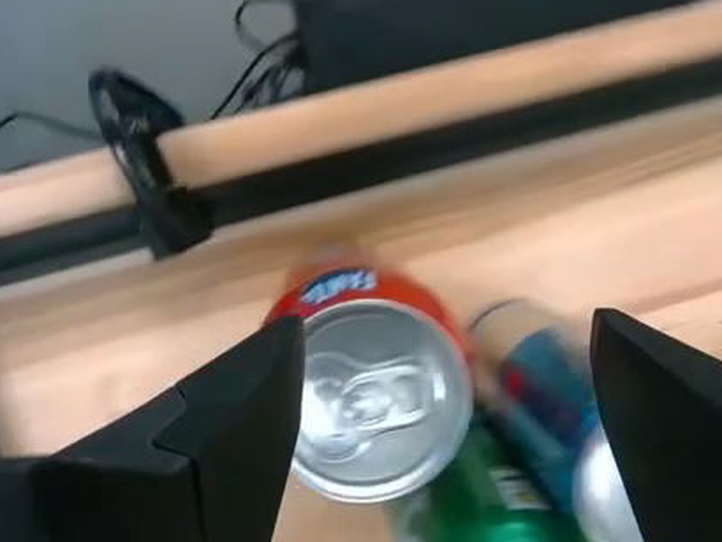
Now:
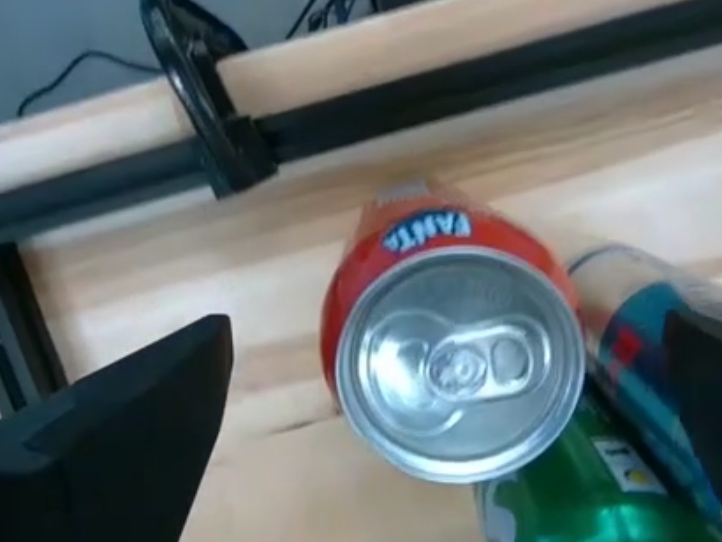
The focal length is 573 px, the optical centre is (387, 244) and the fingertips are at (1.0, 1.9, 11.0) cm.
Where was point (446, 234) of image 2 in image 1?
[354, 289]
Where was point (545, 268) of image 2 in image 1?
[437, 316]
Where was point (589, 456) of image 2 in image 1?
[485, 483]
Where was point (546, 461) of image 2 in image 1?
[449, 488]
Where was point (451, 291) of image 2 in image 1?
[359, 336]
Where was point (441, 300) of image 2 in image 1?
[350, 344]
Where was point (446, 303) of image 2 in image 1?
[355, 347]
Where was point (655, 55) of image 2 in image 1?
[538, 138]
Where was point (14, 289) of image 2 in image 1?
out of view
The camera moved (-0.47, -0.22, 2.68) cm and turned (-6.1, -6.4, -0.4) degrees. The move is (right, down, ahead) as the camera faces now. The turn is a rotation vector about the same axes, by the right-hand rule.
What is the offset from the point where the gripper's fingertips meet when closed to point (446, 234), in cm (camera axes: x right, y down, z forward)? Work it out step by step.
Same point in image 1: (354, 289)
Lens distortion: small
With the camera's turn undone = (354, 289) rotated by (6.1, 6.4, 0.4) degrees = (418, 228)
Disparity in x = 418 - 446 = -28 px
Pixels from centre = 418 - 387 = 31 px
Depth = (focal length * move right - pixels from centre * move ahead) / disparity = (573 * (-0.47) - 31 * 2.68) / (-28) = (-269.31 - 83.08) / (-28) = -352.39 / (-28) = 12.6 cm
Right of the camera = (x - centre x) * depth / focal length = (446 - 387) * 12.6 / 573 = 1.3 cm
Down from the camera = (y - centre y) * depth / focal length = (234 - 244) * 12.6 / 573 = -0.2 cm
Offset = (right, down, depth) - fingertips = (1.3, -0.2, 12.6) - (1.0, 1.9, 11.0) = (0.3, -2.1, 1.6) cm
Would closing now pinch that exact spot? no
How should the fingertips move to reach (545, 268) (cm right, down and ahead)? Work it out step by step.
Same point in image 1: (437, 316)
Lens distortion: small
With the camera's turn undone = (437, 316) rotated by (6.1, 6.4, 0.4) degrees = (502, 256)
Disparity in x = 502 - 545 = -43 px
Pixels from centre = 502 - 387 = 115 px
Depth = (focal length * move right - pixels from centre * move ahead) / disparity = (573 * (-0.47) - 115 * 2.68) / (-43) = (-269.31 - 308.2) / (-43) = -577.51 / (-43) = 13.4 cm
Right of the camera = (x - centre x) * depth / focal length = (545 - 387) * 13.4 / 573 = 3.7 cm
Down from the camera = (y - centre y) * depth / focal length = (268 - 244) * 13.4 / 573 = 0.6 cm
Offset = (right, down, depth) - fingertips = (3.7, 0.6, 13.4) - (1.0, 1.9, 11.0) = (2.7, -1.3, 2.4) cm
Would closing now pinch that exact spot? no
